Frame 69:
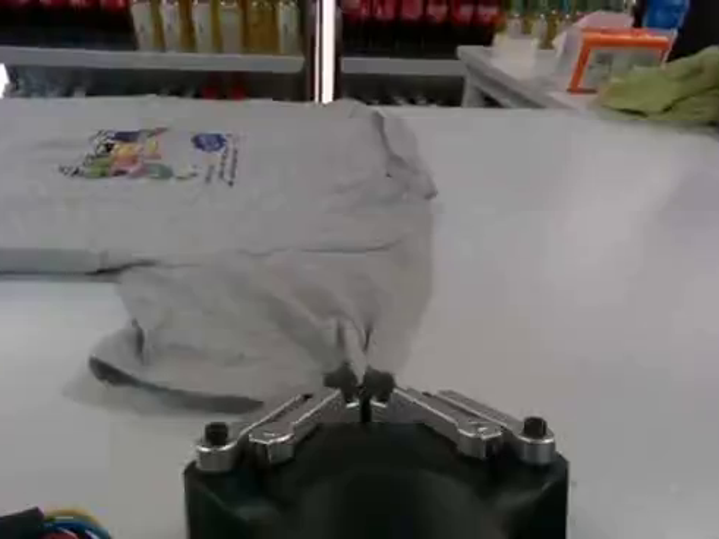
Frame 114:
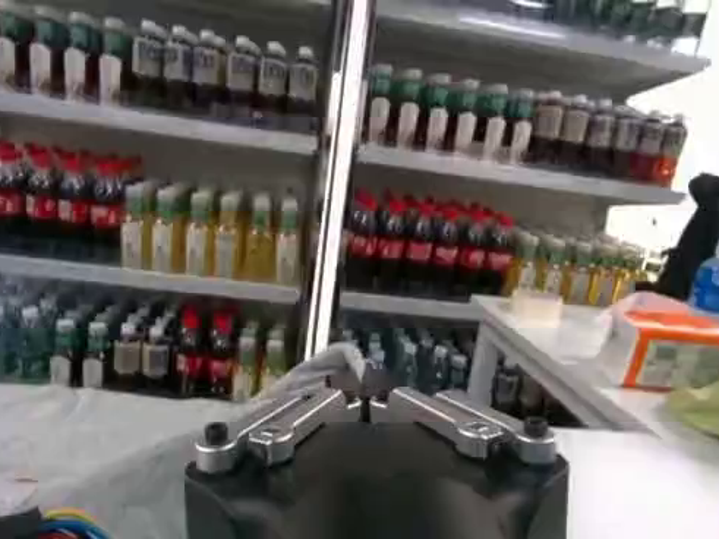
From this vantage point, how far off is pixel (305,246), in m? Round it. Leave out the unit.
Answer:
1.18
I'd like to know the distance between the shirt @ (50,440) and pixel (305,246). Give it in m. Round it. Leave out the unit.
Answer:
0.86
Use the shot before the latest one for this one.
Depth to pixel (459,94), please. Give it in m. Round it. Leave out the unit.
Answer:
1.58
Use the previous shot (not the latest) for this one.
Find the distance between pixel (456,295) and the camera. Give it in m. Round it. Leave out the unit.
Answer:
0.30
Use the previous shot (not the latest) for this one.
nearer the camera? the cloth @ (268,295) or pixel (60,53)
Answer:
cloth @ (268,295)
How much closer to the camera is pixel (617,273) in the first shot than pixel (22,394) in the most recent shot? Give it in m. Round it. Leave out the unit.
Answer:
0.06
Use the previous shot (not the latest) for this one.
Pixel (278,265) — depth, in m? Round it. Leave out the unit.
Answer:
0.31
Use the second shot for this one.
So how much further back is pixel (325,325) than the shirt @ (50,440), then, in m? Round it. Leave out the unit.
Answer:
0.73
